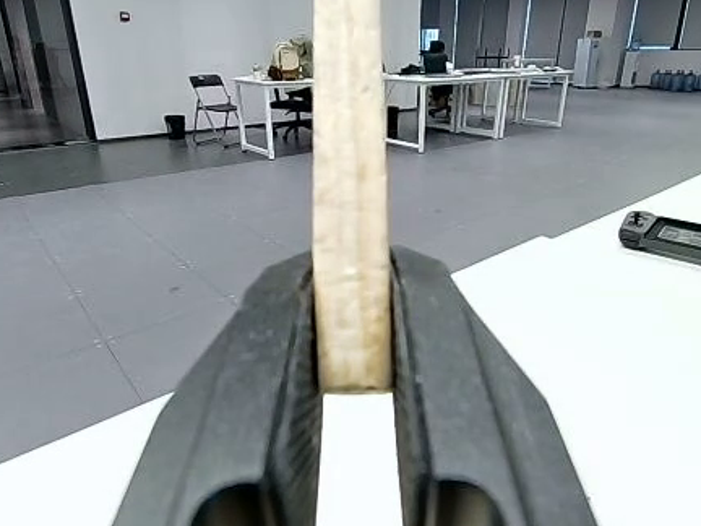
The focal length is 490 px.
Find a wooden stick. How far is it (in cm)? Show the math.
Position in the image: (351, 224)
Opposite edges: (313, 117), (383, 116)
Size in the image = √((383 − 313)² + (117 − 116)²) = 70 px
True size ≈ 1.2 cm
Depth = focal length × true size ÷ size in the image = 490 × 1.2 ÷ 70 = 8.4 cm
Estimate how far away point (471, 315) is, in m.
0.073
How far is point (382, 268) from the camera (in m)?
0.080
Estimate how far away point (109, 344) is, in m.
1.679
